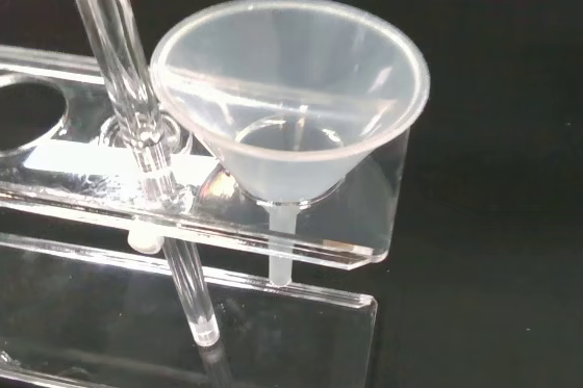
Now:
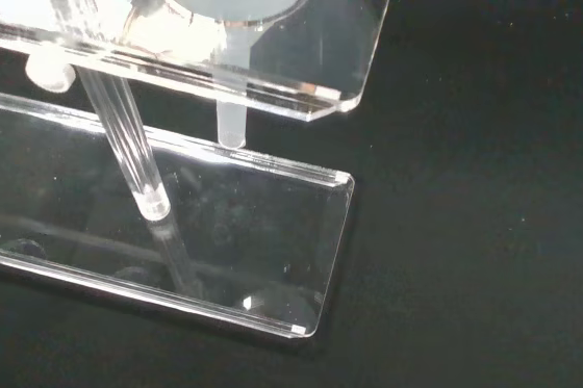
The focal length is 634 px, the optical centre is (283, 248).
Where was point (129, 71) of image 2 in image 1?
[213, 240]
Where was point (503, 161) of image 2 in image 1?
[504, 279]
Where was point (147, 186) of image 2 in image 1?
[201, 318]
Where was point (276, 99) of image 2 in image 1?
[324, 256]
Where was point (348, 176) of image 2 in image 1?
[371, 298]
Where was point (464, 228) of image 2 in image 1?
[477, 339]
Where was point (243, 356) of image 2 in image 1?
out of view
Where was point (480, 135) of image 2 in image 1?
[481, 257]
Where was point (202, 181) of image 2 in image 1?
[245, 309]
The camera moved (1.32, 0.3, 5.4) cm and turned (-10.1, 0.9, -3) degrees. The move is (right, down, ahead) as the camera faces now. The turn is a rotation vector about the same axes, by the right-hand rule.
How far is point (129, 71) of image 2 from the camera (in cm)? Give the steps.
Match in image 1: (213, 240)
Lens distortion: small
With the camera's turn undone = (213, 240) rotated by (10.1, -0.9, 3) degrees = (205, 123)
Parallax in x = 205 − 129 = 76 px
Pixels from centre = 205 − 283 = -78 px
Depth = (focal length × move right − pixels from centre × move ahead) / parallax = (634 × 1.32 − (-78) × 5.4) / 76 = (836.88 − (-421.2)) / 76 = 1258.08 / 76 = 16.6 cm
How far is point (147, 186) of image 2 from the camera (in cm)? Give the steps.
Match in image 1: (201, 318)
Lens distortion: small
With the camera's turn undone = (201, 318) rotated by (10.1, -0.9, 3) degrees = (190, 201)
Parallax in x = 190 − 147 = 43 px
Pixels from centre = 190 − 283 = -93 px
Depth = (focal length × move right − pixels from centre × move ahead) / parallax = (634 × 1.32 − (-93) × 5.4) / 43 = (836.88 − (-502.2)) / 43 = 1339.08 / 43 = 31.1 cm
